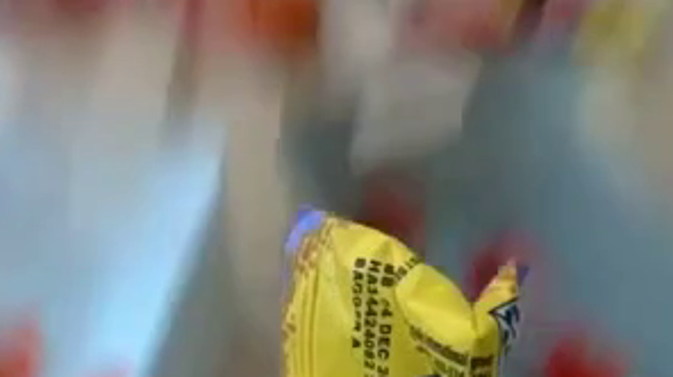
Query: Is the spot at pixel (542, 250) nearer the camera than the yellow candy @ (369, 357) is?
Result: no
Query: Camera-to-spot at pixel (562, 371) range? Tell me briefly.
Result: Close to 28.9 centimeters.
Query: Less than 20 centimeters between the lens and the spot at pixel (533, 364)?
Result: no
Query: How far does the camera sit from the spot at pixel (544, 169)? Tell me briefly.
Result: 36.6 centimeters from the camera.
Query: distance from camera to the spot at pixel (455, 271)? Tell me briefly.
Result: About 34.3 centimeters from the camera.
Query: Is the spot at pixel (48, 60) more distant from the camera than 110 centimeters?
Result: no
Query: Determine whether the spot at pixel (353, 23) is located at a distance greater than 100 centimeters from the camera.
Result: no
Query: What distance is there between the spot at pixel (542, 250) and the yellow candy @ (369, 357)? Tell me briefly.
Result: They're about 25.6 centimeters apart.
